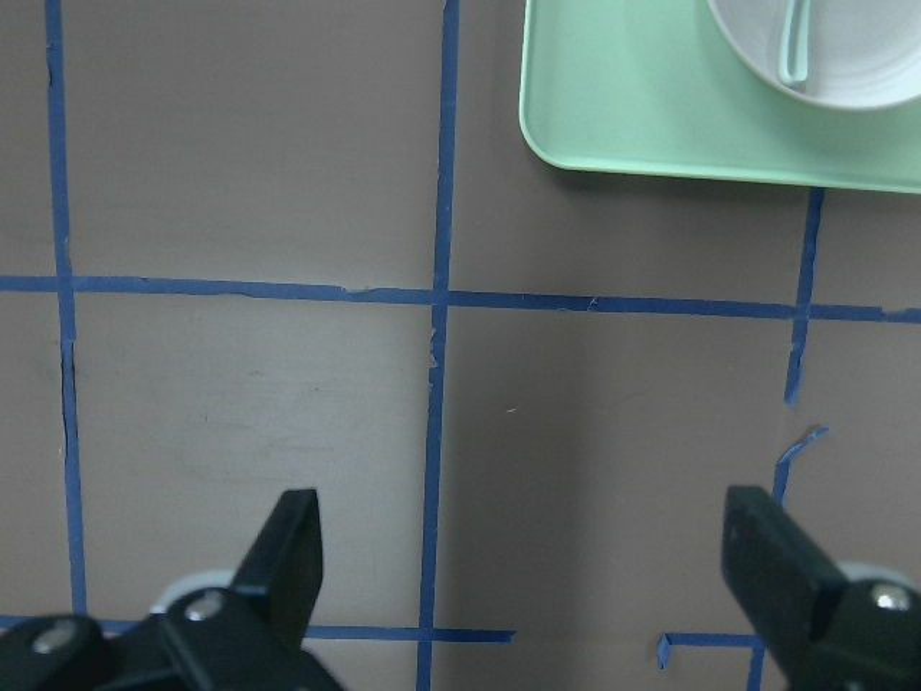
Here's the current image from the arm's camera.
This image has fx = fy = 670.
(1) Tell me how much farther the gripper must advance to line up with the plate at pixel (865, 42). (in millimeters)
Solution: 306mm
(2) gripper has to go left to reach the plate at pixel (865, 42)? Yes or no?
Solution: no
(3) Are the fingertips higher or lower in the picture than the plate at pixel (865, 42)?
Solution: lower
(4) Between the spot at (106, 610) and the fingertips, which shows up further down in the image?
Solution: the spot at (106, 610)
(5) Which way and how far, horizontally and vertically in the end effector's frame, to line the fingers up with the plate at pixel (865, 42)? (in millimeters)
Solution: right: 228mm; up: 169mm
